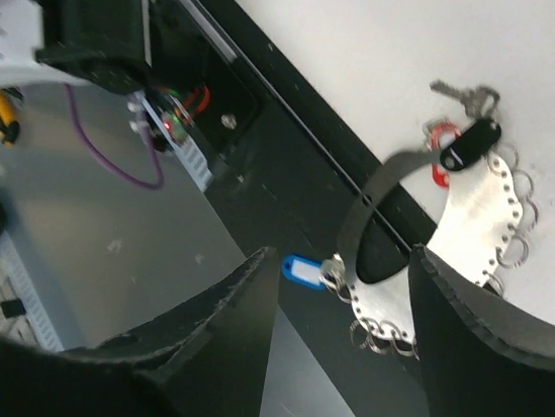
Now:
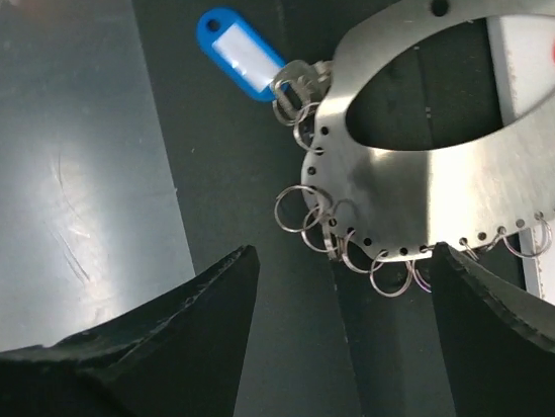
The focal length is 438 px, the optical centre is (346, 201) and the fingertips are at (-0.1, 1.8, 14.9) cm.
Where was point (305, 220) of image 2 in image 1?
[367, 337]
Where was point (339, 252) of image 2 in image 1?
[393, 348]
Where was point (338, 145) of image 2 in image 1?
[362, 291]
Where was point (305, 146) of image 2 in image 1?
[348, 300]
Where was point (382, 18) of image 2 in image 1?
[347, 221]
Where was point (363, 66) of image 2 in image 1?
[351, 247]
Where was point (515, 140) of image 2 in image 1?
[442, 237]
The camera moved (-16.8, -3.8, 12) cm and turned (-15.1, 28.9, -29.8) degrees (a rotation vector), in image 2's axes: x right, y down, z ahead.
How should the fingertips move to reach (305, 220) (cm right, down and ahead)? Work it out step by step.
Same point in image 1: (367, 337)
Lens distortion: small
Without the rotation = (367, 337) rotated by (15.1, -28.9, 29.8) degrees = (94, 161)
Shift in x = 94 - 305 = -211 px
Pixels from centre = 94 - 346 = -252 px
Depth = (focal length * move right - pixels from centre * move ahead) / shift = (438 * (-16.8) - (-252) * 12) / (-211) = (-7358.4 - (-3024)) / (-211) = -4334.4 / (-211) = 20.5 cm
Right of the camera = (x - centre x) * depth / focal length = (305 - 346) * 20.5 / 438 = -1.9 cm
Down from the camera = (y - centre y) * depth / focal length = (220 - 201) * 20.5 / 438 = 0.9 cm
Offset = (right, down, depth) - fingertips = (-1.9, 0.9, 20.5) - (-0.1, 1.8, 14.9) = (-1.8, -0.9, 5.6) cm
Between the fingers? no
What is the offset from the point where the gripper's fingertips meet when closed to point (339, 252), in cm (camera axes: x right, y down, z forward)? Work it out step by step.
Same point in image 1: (393, 348)
Lens distortion: small
Without the rotation = (393, 348) rotated by (15.1, -28.9, 29.8) degrees = (118, 183)
Shift in x = 118 - 339 = -221 px
Pixels from centre = 118 - 346 = -228 px
Depth = (focal length * move right - pixels from centre * move ahead) / shift = (438 * (-16.8) - (-228) * 12) / (-221) = (-7358.4 - (-2736)) / (-221) = -4622.4 / (-221) = 20.9 cm
Right of the camera = (x - centre x) * depth / focal length = (339 - 346) * 20.9 / 438 = -0.3 cm
Down from the camera = (y - centre y) * depth / focal length = (252 - 201) * 20.9 / 438 = 2.4 cm
Offset = (right, down, depth) - fingertips = (-0.3, 2.4, 20.9) - (-0.1, 1.8, 14.9) = (-0.2, 0.6, 6.0) cm
Between the fingers? no
